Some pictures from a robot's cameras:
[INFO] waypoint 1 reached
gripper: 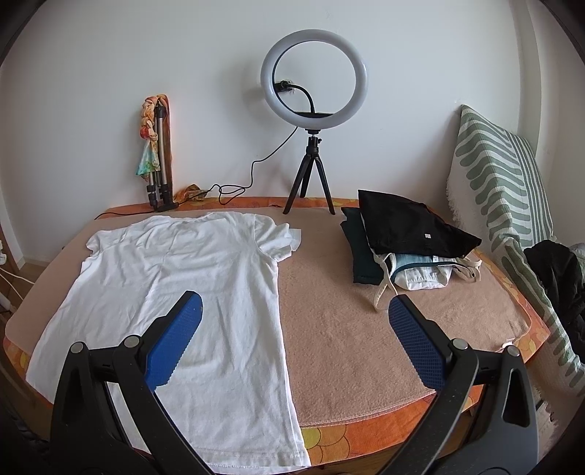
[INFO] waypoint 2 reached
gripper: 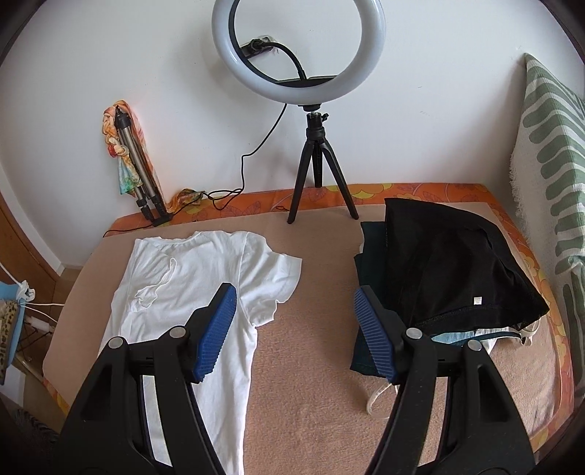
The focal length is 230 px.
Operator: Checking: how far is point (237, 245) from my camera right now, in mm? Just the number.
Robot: 403
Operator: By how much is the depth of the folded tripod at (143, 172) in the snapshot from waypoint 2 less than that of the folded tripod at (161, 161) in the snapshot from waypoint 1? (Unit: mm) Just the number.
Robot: 89
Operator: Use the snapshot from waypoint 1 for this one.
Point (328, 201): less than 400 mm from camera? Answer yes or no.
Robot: no
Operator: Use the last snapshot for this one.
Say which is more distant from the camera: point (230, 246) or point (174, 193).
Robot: point (174, 193)
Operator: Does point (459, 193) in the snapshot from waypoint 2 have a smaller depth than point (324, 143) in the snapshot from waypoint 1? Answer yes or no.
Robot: yes
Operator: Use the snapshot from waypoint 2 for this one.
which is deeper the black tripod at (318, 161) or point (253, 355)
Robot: black tripod at (318, 161)
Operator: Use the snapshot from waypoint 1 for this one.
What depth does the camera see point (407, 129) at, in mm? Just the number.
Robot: 626
